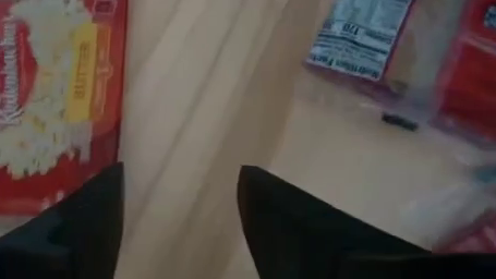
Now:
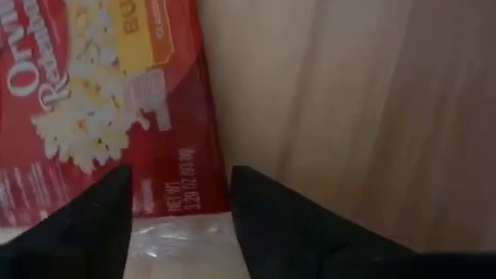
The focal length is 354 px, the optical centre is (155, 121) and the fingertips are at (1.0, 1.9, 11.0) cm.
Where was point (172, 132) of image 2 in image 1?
[88, 164]
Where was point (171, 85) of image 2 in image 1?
[95, 135]
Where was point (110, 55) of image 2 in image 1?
[59, 106]
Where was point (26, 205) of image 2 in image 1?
out of view
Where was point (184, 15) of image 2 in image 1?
[114, 99]
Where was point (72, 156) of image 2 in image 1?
[7, 165]
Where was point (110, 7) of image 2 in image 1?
[69, 78]
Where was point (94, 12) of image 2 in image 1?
[56, 77]
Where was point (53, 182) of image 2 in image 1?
out of view
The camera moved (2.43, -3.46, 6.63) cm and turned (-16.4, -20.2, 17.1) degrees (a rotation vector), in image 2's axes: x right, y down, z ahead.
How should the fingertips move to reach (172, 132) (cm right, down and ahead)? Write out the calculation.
Same point in image 1: (88, 164)
Lens distortion: small
Corrected for the turn = (88, 164) rotated by (16.4, 20.2, -17.1) degrees = (213, 61)
Parallax in y = 61 - 132 = -71 px
Pixels from centre = 61 - 121 = -60 px
Depth = (focal length * move down - pixels from centre * move ahead) / parallax = (354 * (-3.46) - (-60) * 6.63) / (-71) = (-1224.84 - (-397.8)) / (-71) = -827.04 / (-71) = 11.6 cm
Right of the camera = (x - centre x) * depth / focal length = (172 - 155) * 11.6 / 354 = 0.6 cm
Down from the camera = (y - centre y) * depth / focal length = (132 - 121) * 11.6 / 354 = 0.4 cm
Offset = (right, down, depth) - fingertips = (0.6, 0.4, 11.6) - (1.0, 1.9, 11.0) = (-0.4, -1.5, 0.6) cm
Between the fingers? maybe
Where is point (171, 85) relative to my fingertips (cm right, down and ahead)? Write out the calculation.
Same point in image 1: (95, 135)
Lens distortion: small
Corrected for the turn = (95, 135) rotated by (16.4, 20.2, -17.1) degrees = (211, 31)
Parallax in y = 31 - 85 = -54 px
Pixels from centre = 31 - 121 = -90 px
Depth = (focal length * move down - pixels from centre * move ahead) / parallax = (354 * (-3.46) - (-90) * 6.63) / (-54) = (-1224.84 - (-596.7)) / (-54) = -628.14 / (-54) = 11.6 cm
Right of the camera = (x - centre x) * depth / focal length = (171 - 155) * 11.6 / 354 = 0.5 cm
Down from the camera = (y - centre y) * depth / focal length = (85 - 121) * 11.6 / 354 = -1.2 cm
Offset = (right, down, depth) - fingertips = (0.5, -1.2, 11.6) - (1.0, 1.9, 11.0) = (-0.5, -3.1, 0.6) cm
Between the fingers? no
